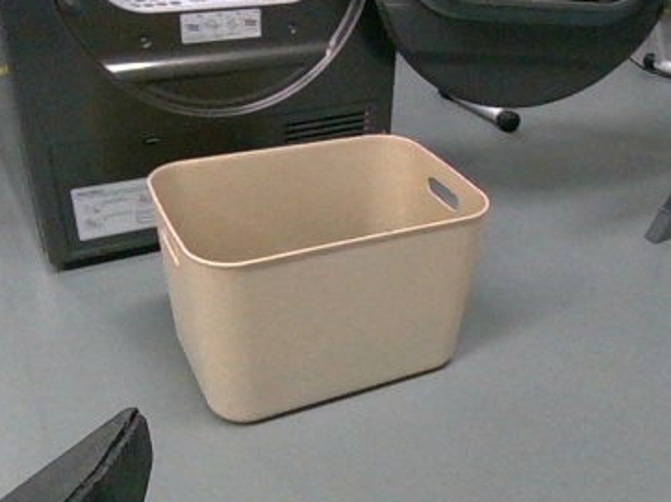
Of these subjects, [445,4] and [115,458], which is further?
[445,4]

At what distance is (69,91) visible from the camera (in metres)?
1.046

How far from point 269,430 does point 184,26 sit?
0.582 metres

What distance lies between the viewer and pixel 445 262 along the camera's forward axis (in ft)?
2.920

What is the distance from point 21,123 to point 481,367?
0.712 m

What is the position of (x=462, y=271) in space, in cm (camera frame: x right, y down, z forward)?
(15.8, 2.6, 91.3)

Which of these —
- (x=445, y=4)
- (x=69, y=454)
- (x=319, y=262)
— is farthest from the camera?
(x=445, y=4)

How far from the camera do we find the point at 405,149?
3.583ft

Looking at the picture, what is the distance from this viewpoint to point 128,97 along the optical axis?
1079 mm

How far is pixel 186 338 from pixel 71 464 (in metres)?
0.867

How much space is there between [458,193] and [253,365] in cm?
36.4

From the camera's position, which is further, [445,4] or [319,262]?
[445,4]

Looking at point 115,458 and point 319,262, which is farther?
point 319,262

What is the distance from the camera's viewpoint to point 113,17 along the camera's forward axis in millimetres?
1038

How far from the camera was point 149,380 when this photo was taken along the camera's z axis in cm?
96.1

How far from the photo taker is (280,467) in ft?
2.707

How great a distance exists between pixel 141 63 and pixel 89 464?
1.056 metres

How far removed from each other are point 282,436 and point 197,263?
237 millimetres

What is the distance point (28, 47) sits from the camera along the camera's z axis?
1002 millimetres

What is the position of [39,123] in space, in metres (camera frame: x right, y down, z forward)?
(-0.404, -0.174, 1.048)

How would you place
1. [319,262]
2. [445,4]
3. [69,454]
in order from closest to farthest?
[69,454]
[319,262]
[445,4]

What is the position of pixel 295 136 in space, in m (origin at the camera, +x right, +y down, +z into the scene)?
(-0.063, -0.182, 1.208)

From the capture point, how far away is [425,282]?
895mm
